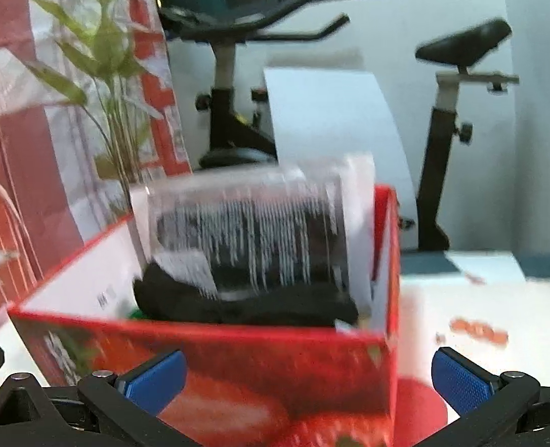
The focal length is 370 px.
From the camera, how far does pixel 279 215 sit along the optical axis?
14.24 inches

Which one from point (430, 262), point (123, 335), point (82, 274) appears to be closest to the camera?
point (123, 335)

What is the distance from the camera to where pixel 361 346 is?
0.535 feet

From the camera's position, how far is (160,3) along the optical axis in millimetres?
1235

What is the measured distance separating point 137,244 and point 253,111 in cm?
65.6

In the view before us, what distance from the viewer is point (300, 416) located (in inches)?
7.70

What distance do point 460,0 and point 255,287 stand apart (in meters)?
1.07

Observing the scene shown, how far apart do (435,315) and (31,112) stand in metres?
0.69

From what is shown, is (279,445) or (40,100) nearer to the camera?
(279,445)

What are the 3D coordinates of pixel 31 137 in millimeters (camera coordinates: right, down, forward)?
(-430, -160, 555)

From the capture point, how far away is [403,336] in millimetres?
336

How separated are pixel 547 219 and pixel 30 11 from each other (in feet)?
3.82

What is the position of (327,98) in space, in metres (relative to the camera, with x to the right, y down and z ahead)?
(0.133, -0.335, 0.969)

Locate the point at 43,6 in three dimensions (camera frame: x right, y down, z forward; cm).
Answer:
(-44.3, -42.0, 53.0)

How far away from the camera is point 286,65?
45.79 inches

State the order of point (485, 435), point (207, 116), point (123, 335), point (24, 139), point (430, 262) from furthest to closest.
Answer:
point (207, 116) > point (24, 139) > point (430, 262) > point (123, 335) > point (485, 435)

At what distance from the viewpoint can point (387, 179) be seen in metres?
0.92

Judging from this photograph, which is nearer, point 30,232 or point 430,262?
point 430,262

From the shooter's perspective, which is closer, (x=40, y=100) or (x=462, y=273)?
(x=462, y=273)

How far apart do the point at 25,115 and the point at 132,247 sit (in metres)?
0.36

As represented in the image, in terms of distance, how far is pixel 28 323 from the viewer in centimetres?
24.8

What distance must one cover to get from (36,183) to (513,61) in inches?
47.83

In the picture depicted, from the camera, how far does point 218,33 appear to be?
28.48 inches
